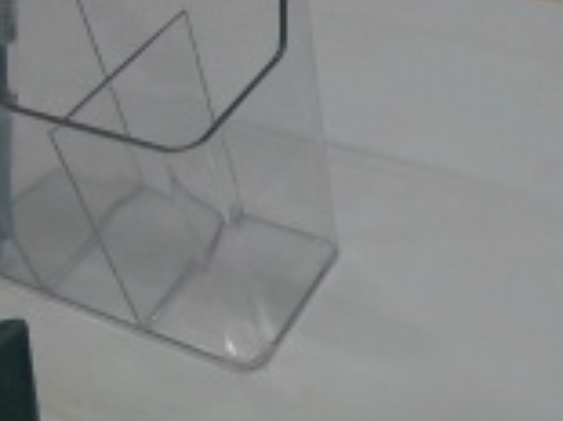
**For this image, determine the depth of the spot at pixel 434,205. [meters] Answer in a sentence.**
Its depth is about 0.275 metres.

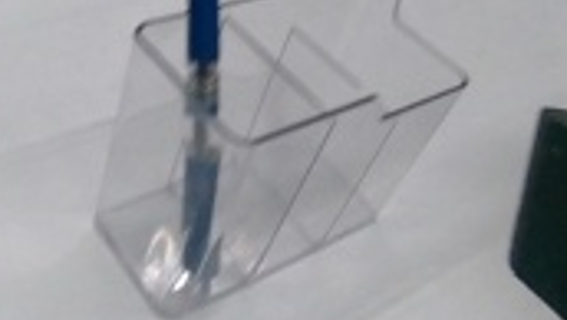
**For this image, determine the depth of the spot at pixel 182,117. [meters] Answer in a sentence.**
Its depth is about 0.229 metres.

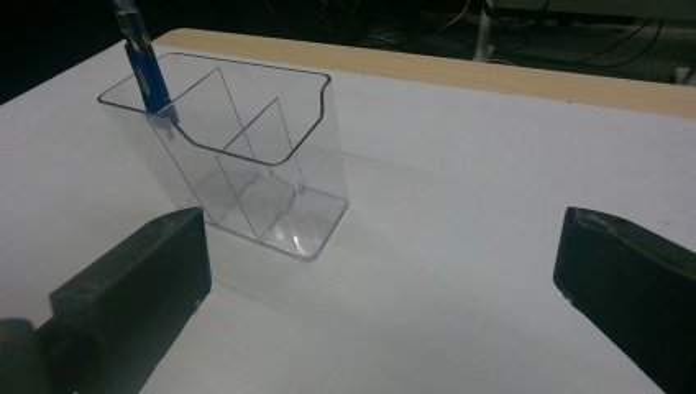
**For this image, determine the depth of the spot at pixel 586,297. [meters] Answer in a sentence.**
Its depth is about 0.077 metres.

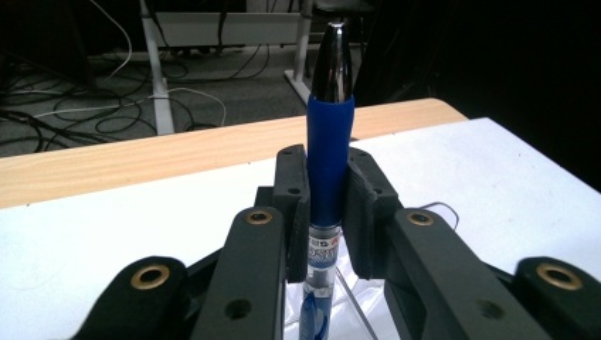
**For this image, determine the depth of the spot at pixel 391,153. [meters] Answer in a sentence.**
Its depth is about 0.384 metres.

